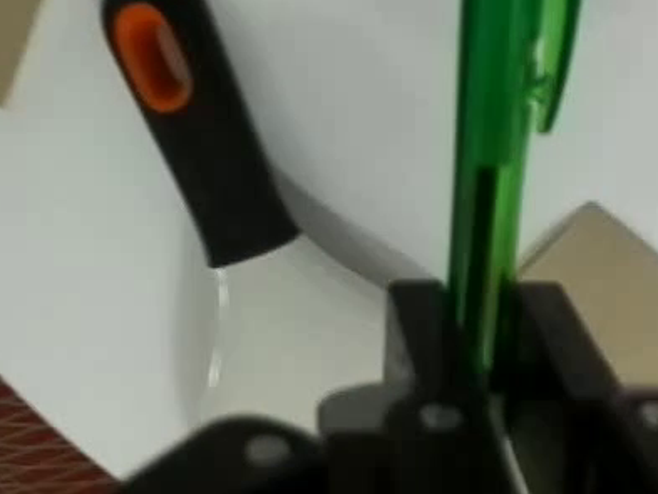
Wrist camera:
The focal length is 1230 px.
Prompt: Give an estimate of the distance between the brush at [235, 211] and the point at [59, 268].
Response: Best guess: 0.104 m.

Prompt: What is the depth value of the brush at [235, 211]?
Response: Close to 0.425 m.

Prompt: From the camera, how far is the point at [615, 354]?
Response: The point at [615, 354] sits about 0.430 m away.

Prompt: the camera and the point at [272, 193] less than 1 m apart? Answer yes or no.
Response: yes

Prompt: Out of the point at [183, 114] and the point at [59, 268], which is closer in?
Response: I'd say the point at [183, 114].

